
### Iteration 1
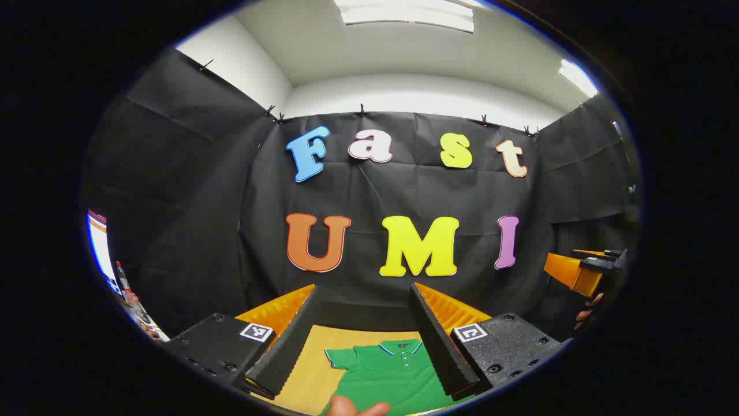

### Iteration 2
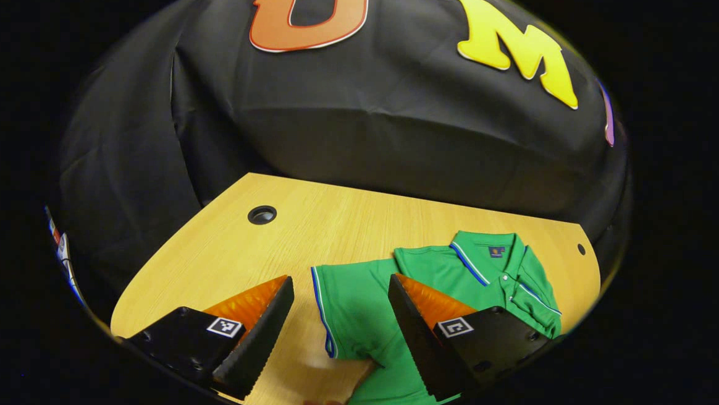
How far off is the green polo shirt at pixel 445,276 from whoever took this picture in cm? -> 23.7
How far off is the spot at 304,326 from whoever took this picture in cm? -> 15.9
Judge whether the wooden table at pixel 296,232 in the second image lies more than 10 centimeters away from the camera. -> Yes
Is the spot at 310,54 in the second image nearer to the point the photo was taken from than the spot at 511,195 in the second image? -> Yes
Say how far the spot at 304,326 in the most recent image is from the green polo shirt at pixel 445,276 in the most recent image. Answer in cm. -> 19.2
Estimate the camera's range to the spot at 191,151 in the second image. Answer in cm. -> 37.6
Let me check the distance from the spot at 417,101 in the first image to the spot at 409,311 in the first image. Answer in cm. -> 176.4
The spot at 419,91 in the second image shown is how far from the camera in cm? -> 26.9
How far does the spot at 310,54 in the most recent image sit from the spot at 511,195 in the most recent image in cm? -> 52.5
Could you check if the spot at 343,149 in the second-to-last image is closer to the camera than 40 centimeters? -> No
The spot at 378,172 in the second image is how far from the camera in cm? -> 38.5
